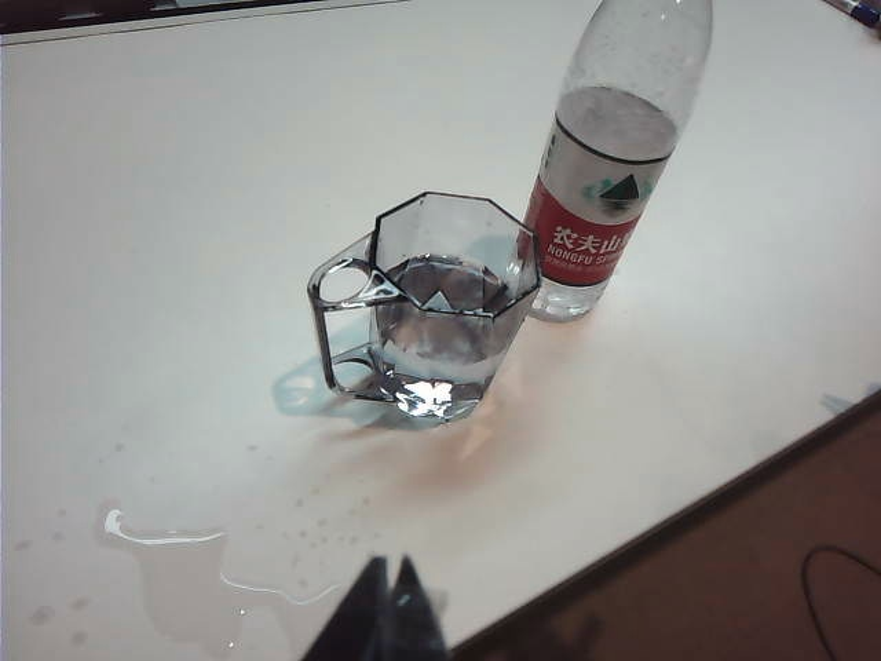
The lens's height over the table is 0.30 metres.
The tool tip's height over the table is 0.20 metres.
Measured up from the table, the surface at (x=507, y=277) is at 0.08 metres.
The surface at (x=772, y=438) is 0.00 metres above the table.
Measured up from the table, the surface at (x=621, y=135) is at 0.15 metres.
